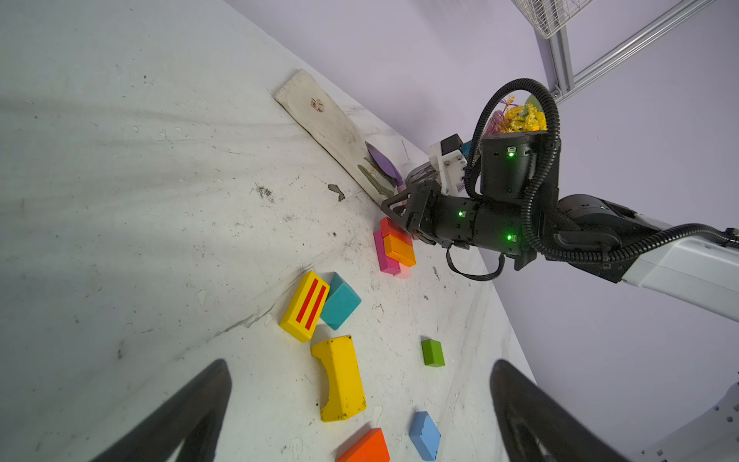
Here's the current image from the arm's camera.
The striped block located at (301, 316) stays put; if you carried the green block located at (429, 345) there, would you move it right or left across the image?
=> left
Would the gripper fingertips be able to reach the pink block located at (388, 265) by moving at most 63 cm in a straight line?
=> yep
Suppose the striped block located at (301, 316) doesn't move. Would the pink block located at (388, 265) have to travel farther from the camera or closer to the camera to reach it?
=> closer
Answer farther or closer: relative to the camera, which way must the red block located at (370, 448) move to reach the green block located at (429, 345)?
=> farther
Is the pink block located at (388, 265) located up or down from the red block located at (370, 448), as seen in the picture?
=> up
